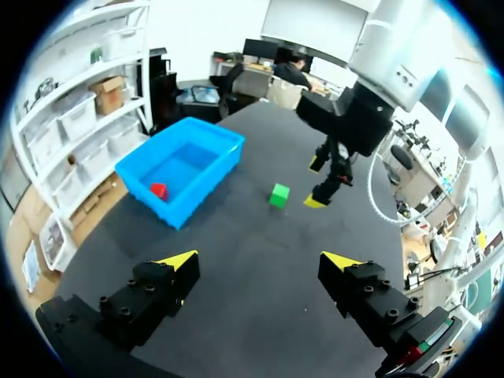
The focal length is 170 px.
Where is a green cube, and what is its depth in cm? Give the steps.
Pixel: (279, 197)
Opposite edges: (276, 205), (283, 186)
Size in pixels = √((283 − 276)² + (205 − 186)²) = 20 px
True size ≈ 4.1 cm
Distance from the camera = focal length × true size ÷ size in pixels = 170 × 4.1 ÷ 20 = 34.8 cm
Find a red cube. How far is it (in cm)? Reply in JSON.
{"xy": [160, 189], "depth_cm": 25.5}
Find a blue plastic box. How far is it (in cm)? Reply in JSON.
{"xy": [193, 153], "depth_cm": 37.8}
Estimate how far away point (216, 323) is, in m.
0.170
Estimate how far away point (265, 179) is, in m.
0.379
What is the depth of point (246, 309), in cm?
19.3
